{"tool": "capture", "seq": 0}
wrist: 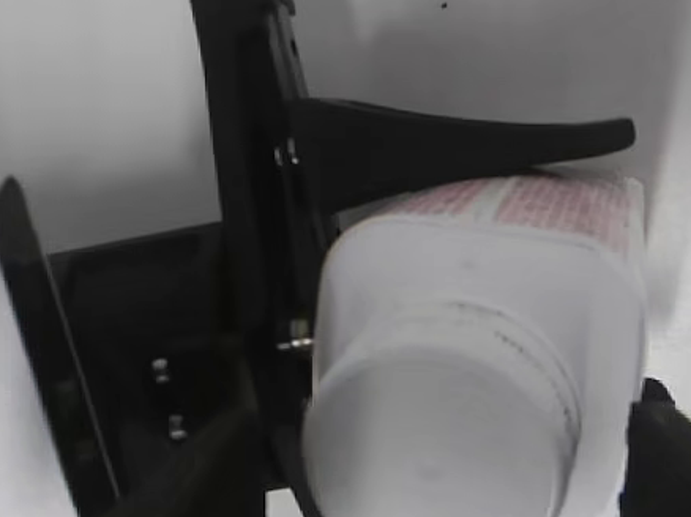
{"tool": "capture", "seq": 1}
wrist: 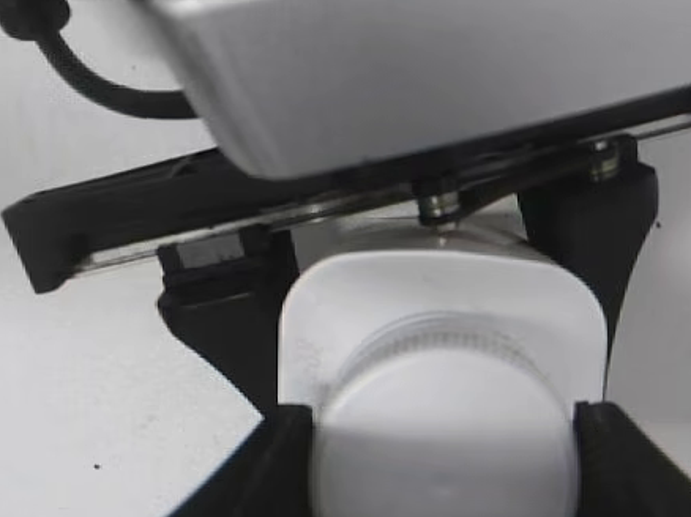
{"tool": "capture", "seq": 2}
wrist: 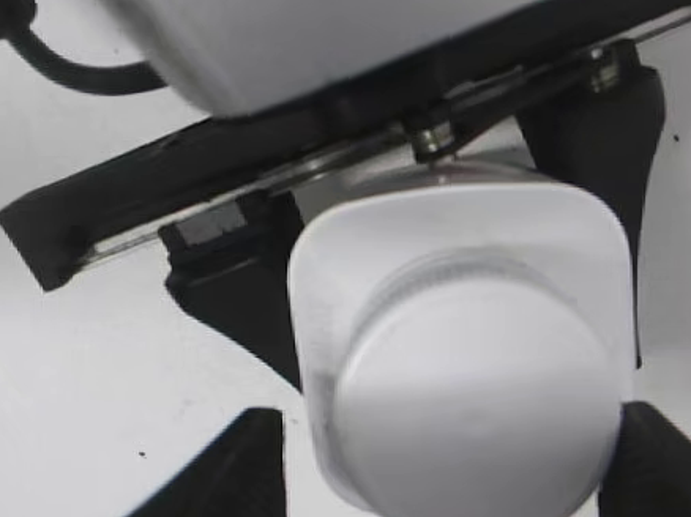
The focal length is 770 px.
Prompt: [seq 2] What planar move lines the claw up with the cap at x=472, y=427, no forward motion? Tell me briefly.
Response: Slide 3 millimeters right and 17 millimeters up.

